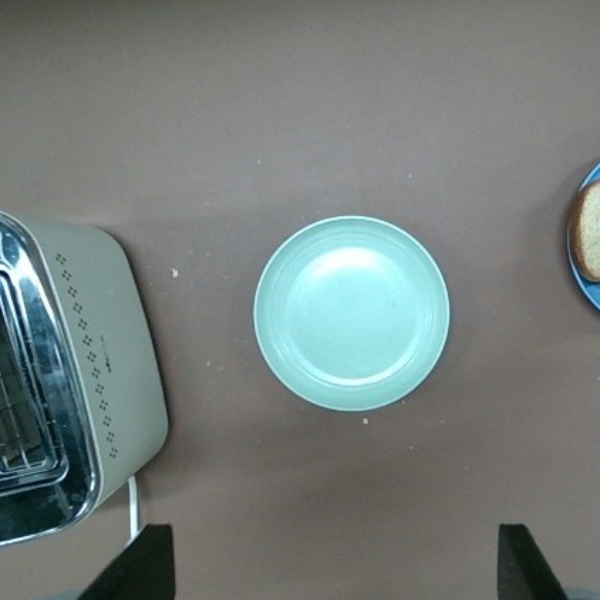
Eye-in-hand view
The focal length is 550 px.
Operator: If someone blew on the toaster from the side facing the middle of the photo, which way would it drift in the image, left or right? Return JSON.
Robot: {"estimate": "left"}
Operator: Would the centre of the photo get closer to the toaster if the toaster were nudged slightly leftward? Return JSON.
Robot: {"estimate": "no"}
